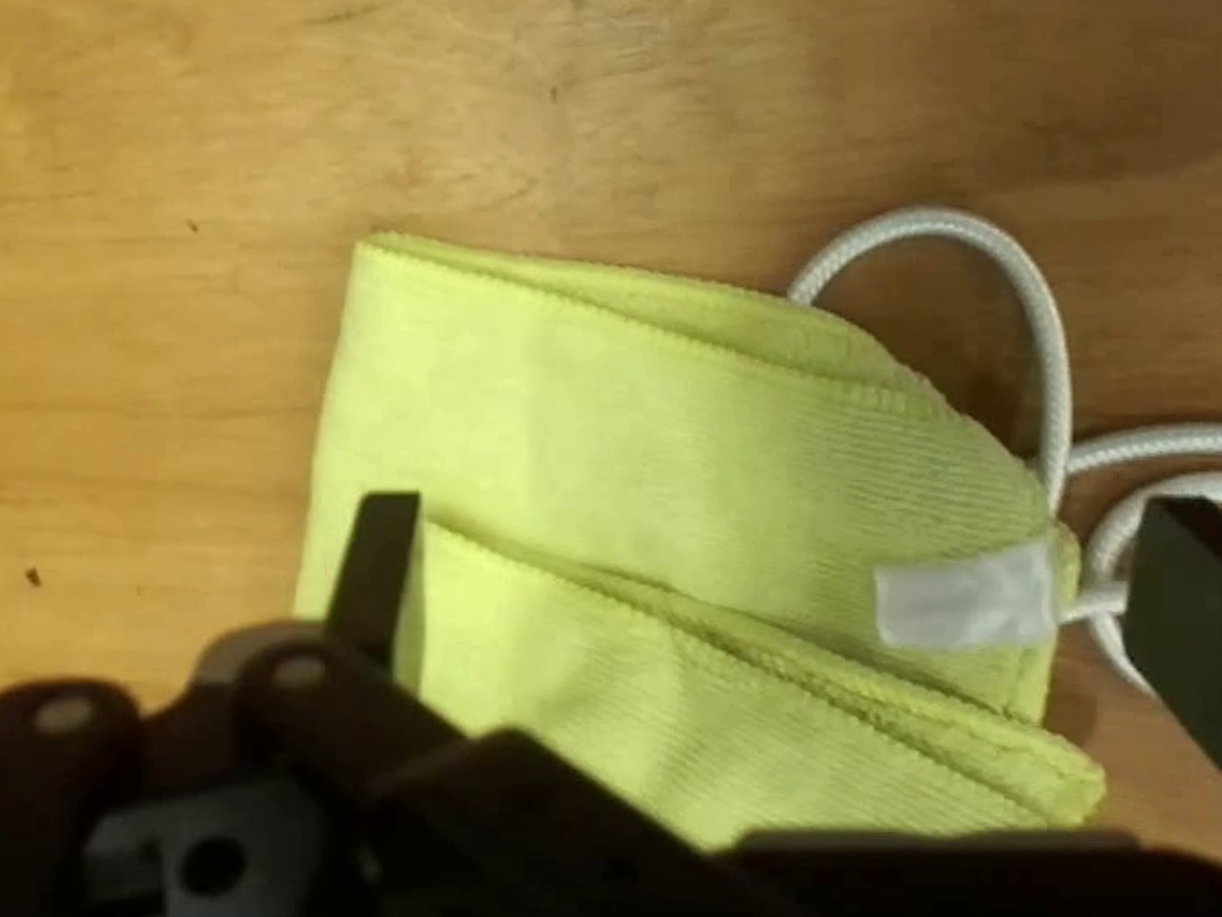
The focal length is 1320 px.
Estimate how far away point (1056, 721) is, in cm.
28.1
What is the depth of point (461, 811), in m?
0.089
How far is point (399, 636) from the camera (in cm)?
12.9
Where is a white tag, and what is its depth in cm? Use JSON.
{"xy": [981, 600], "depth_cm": 25.3}
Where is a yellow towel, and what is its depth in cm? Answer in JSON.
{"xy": [675, 452], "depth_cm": 27.7}
